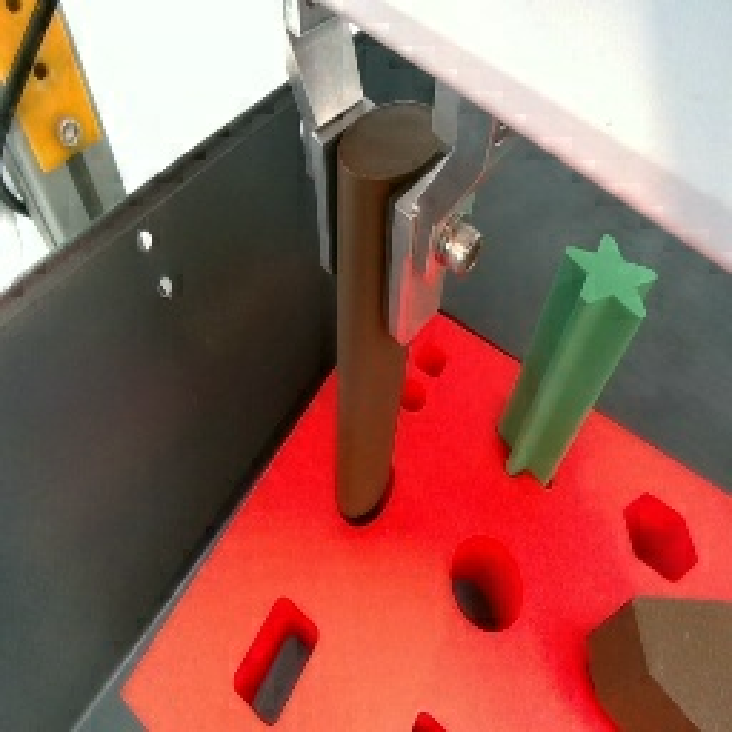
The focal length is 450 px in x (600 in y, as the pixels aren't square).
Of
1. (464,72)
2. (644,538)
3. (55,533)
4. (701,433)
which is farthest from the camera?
(701,433)

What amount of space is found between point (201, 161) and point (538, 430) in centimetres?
19.3

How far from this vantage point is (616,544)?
22.5 centimetres

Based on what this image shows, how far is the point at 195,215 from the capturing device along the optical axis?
21.9 cm

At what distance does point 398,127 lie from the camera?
0.409ft

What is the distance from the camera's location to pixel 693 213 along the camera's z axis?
0.199 feet

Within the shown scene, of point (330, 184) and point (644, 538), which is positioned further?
point (644, 538)

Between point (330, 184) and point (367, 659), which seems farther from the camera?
point (367, 659)

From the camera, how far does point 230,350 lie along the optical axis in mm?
255

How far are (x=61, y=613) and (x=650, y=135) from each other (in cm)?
25.5

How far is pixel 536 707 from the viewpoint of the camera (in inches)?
7.44

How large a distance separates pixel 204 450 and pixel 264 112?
5.70 inches

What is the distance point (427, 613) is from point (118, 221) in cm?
19.1

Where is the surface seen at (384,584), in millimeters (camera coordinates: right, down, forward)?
(13, 78, 212)

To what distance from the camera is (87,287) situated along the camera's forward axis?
0.611 feet

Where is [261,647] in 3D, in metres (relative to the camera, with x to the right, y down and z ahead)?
(-0.046, 0.101, 0.211)

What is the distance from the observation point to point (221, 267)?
0.780ft

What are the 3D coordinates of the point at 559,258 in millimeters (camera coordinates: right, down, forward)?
(146, -58, 322)

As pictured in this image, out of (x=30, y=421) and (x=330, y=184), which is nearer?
(x=330, y=184)

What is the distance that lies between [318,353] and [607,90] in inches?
10.39

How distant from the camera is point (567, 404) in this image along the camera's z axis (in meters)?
0.202

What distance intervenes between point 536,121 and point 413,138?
56 mm

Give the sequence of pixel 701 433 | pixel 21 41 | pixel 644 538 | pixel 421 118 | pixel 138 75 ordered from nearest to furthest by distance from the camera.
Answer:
pixel 421 118, pixel 21 41, pixel 644 538, pixel 701 433, pixel 138 75
